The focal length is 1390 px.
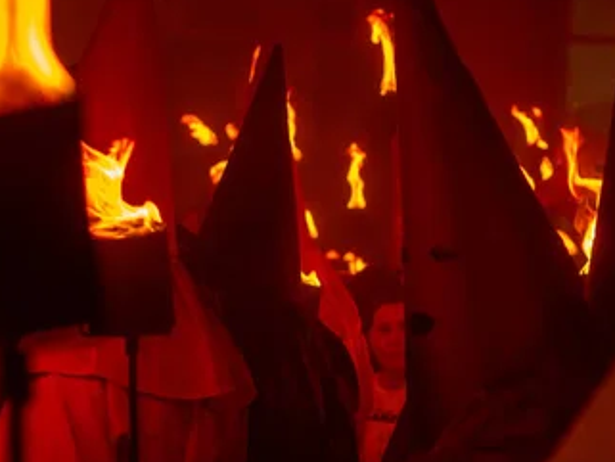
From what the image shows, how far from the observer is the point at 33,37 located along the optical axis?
7.13ft

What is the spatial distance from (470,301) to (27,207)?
57.2 inches

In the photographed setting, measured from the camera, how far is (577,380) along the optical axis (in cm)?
303

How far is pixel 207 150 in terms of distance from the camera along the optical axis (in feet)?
20.6

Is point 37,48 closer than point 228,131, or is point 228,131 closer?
point 37,48

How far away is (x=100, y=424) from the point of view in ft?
9.74

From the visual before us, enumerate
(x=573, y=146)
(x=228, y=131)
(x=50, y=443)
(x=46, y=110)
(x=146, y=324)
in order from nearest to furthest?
(x=46, y=110), (x=146, y=324), (x=50, y=443), (x=573, y=146), (x=228, y=131)

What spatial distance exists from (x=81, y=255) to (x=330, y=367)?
1.53 meters

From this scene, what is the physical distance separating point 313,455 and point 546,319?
626 millimetres

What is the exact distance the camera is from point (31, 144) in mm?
1831

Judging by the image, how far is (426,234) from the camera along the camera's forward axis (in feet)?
10.3

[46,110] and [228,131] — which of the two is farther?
[228,131]

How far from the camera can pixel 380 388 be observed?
387cm

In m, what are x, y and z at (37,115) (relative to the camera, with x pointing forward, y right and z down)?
(1.86, -0.36, -0.15)

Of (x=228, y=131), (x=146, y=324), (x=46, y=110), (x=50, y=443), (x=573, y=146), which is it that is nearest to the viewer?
(x=46, y=110)

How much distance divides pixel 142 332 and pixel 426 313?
84 cm

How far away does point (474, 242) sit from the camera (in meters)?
3.10

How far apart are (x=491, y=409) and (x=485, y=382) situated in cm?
8

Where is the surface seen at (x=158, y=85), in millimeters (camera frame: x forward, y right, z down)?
(3451, -371, -361)

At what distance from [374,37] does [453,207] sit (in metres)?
2.79

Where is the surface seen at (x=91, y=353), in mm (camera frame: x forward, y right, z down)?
(2955, -462, 262)

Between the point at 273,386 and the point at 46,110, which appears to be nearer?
the point at 46,110

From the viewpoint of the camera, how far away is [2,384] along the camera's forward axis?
2924mm
